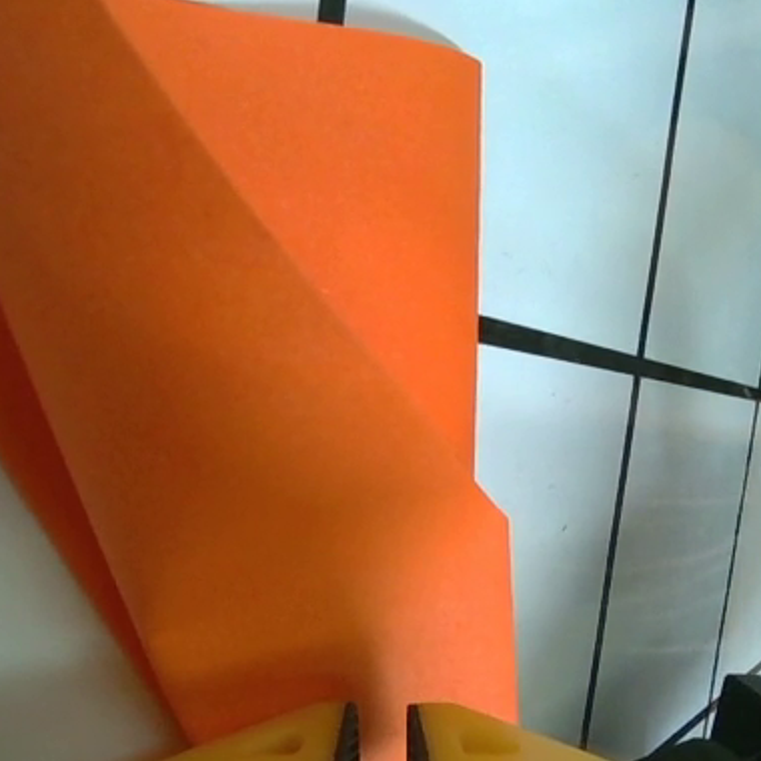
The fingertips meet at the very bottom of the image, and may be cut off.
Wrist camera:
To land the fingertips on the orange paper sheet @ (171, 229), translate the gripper 2 cm left, 6 cm up and 0 cm forward.
